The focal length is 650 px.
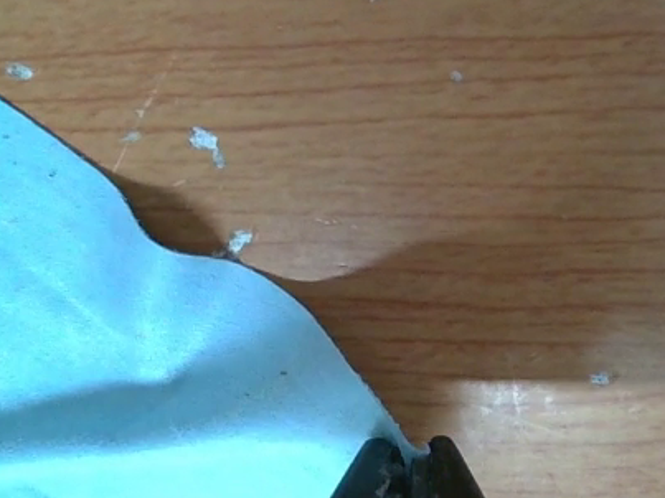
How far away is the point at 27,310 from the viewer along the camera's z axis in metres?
0.132

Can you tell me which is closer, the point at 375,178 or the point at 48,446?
the point at 375,178

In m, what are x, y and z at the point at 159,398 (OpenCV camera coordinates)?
(-0.033, 0.029, 0.128)

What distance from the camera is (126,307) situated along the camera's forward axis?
124mm

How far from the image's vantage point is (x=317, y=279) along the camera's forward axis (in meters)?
0.111

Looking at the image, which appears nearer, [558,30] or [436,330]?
[558,30]

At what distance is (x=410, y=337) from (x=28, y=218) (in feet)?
0.241

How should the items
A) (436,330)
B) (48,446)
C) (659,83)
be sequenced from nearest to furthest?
(659,83), (436,330), (48,446)

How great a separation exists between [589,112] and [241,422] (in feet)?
0.266

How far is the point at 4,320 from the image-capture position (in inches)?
5.32

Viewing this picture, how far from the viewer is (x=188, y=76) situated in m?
0.105

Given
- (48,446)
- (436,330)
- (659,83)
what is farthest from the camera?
(48,446)

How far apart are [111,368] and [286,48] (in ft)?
0.236

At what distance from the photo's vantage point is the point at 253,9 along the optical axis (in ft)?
0.323

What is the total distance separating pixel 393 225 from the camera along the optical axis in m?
0.103

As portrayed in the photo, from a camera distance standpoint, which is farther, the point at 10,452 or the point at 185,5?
the point at 10,452

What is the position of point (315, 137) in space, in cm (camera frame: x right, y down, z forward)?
(-0.2, -1.8, 10.2)

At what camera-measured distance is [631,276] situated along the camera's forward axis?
9.4 centimetres

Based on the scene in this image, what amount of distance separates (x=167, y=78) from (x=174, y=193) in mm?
19

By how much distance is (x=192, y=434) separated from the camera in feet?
0.411

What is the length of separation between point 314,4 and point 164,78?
0.028 metres

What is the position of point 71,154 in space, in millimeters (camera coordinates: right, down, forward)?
(-45, -17, 117)
